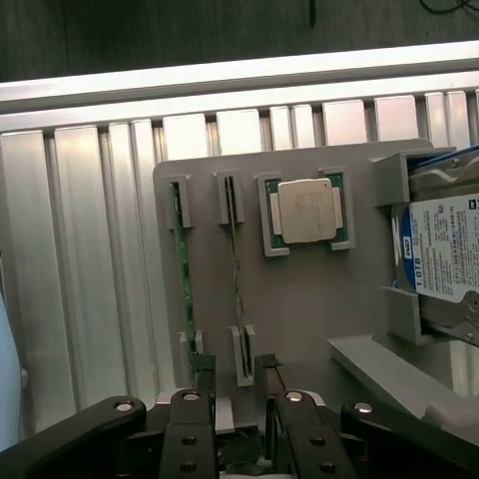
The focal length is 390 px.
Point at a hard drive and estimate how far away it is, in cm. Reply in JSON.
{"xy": [466, 232], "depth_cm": 20.4}
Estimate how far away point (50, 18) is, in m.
1.089
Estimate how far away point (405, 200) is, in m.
0.252
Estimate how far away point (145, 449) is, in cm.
9.6
